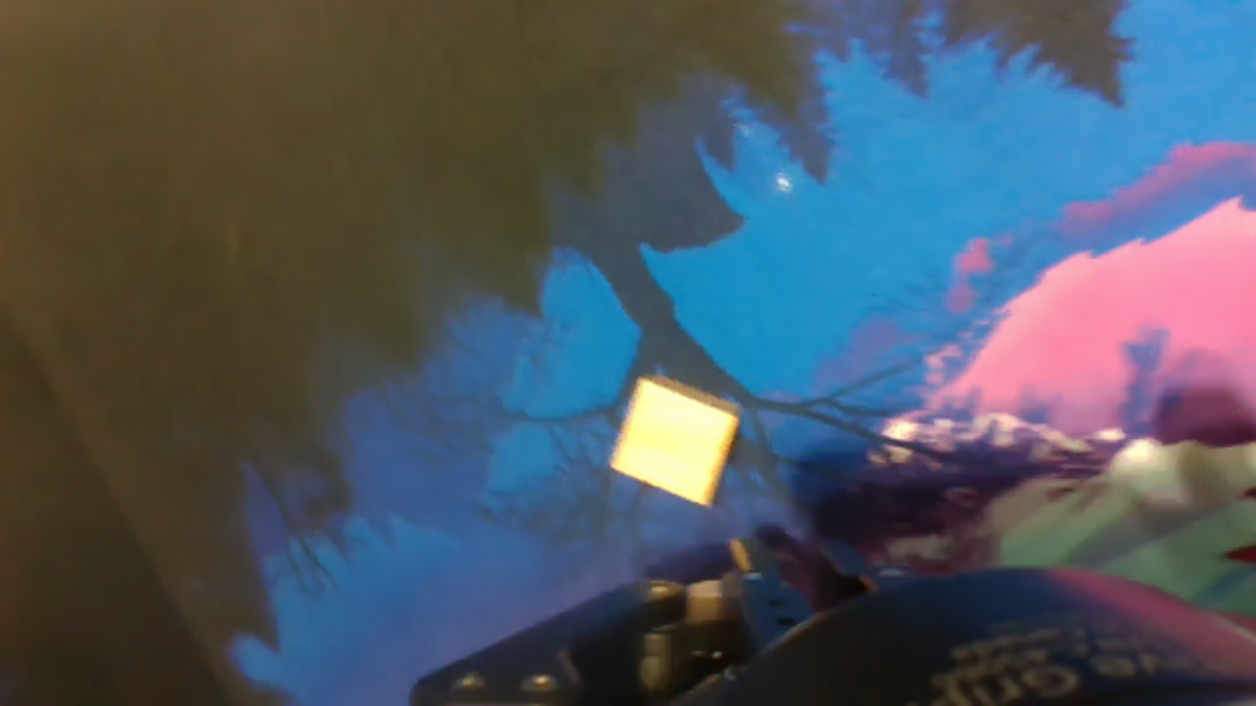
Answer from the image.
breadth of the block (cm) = 3.3
